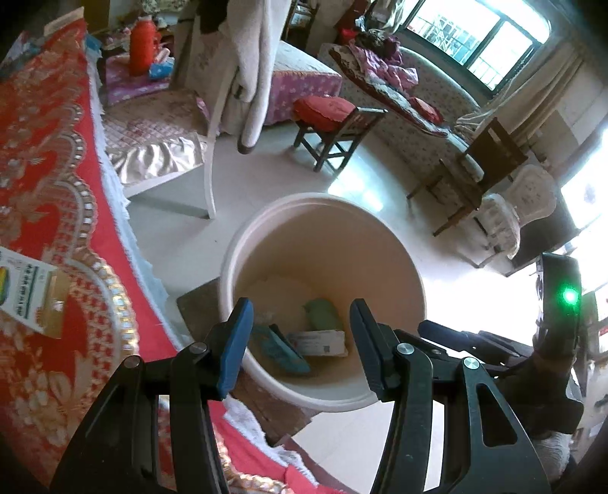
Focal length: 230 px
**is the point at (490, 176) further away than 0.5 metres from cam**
Yes.

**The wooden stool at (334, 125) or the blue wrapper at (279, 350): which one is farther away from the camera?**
wooden stool

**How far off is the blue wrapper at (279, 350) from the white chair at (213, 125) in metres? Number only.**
0.636

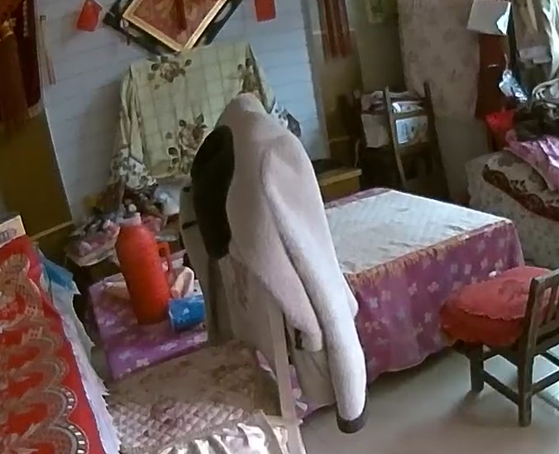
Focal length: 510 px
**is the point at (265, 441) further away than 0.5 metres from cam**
Yes.

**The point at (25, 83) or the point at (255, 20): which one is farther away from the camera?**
point at (255, 20)

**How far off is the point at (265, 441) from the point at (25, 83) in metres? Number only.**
2.491

